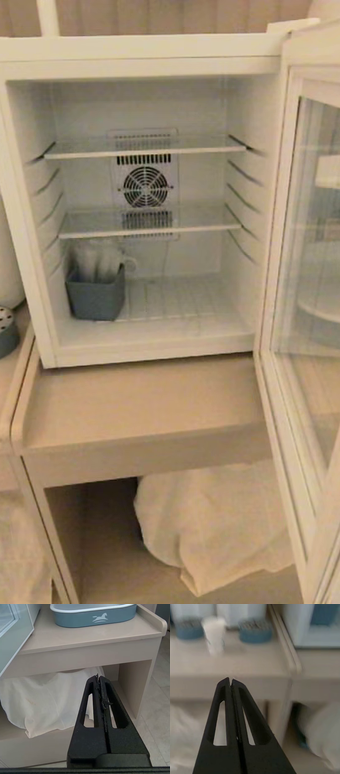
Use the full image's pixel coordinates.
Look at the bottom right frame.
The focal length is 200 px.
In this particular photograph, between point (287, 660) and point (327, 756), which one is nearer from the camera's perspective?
point (287, 660)

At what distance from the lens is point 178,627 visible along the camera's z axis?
2.356 ft

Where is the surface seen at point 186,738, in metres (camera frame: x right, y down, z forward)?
(-0.314, 0.229, 0.874)

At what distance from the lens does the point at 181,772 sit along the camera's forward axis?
0.945 meters

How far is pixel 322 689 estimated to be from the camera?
2.078 feet

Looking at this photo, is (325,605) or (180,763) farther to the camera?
(180,763)

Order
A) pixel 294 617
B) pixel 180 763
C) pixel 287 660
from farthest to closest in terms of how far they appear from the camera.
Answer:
pixel 180 763 > pixel 294 617 > pixel 287 660

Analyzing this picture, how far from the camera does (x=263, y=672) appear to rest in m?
0.595

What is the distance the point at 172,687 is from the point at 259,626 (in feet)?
1.232

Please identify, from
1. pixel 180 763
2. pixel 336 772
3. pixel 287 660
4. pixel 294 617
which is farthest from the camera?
pixel 336 772

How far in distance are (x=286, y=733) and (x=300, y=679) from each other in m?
0.498

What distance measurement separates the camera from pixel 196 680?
0.579m

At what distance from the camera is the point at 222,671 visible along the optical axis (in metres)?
0.588

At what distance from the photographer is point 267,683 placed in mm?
608

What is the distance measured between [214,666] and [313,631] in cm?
34.3

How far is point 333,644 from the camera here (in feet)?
2.282

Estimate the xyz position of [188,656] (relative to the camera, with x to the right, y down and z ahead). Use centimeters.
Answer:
(-22.3, -11.0, 64.3)

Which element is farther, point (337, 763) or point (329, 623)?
point (337, 763)

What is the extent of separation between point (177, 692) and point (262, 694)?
10.79 inches

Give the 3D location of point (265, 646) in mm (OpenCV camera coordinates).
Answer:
(34, -148, 717)

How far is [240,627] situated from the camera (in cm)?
74.1

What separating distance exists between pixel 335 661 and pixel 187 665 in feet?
1.475

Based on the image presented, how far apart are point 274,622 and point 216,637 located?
0.294m
